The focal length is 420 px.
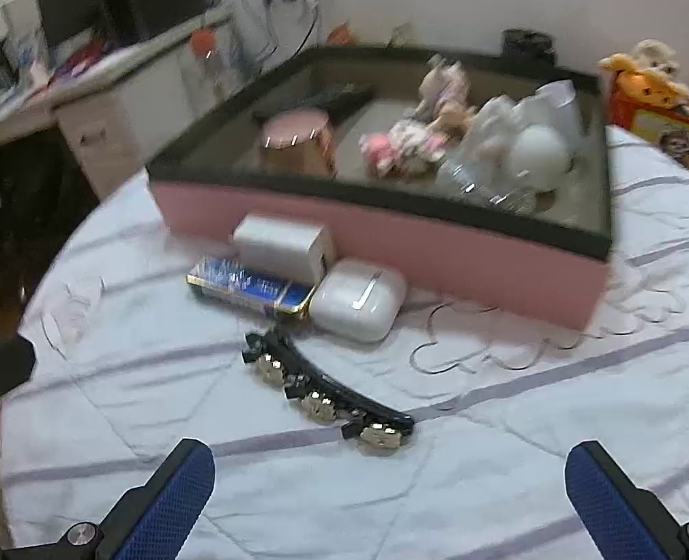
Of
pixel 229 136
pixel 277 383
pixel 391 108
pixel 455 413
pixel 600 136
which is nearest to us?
pixel 455 413

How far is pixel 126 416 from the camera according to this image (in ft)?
0.626

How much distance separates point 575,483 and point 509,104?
0.230 m

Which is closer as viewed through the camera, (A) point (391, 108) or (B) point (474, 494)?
(B) point (474, 494)

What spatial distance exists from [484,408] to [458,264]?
0.069m

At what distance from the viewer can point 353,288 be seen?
0.206m

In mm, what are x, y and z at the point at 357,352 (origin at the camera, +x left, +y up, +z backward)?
(-6, -35, -199)

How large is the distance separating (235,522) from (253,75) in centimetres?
140.7

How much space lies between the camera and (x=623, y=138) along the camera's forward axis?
1.008 feet

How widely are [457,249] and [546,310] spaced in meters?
0.054

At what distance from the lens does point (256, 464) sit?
0.543 ft

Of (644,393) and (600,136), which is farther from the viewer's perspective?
(600,136)

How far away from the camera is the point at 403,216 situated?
7.53 inches

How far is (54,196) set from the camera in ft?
4.643

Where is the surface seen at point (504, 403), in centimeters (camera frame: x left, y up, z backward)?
(-6.9, -5.3, -16.8)

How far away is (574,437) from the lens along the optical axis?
0.149 metres

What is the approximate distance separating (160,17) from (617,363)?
4.232 feet

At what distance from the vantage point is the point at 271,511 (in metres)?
0.150

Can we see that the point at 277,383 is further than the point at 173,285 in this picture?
No

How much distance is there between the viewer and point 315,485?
0.512ft

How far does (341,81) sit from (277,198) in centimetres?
24.2

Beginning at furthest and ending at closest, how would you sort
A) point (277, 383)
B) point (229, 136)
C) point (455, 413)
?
point (229, 136) > point (277, 383) > point (455, 413)

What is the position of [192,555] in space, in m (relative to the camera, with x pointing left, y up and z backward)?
(0.067, -0.111, -0.139)
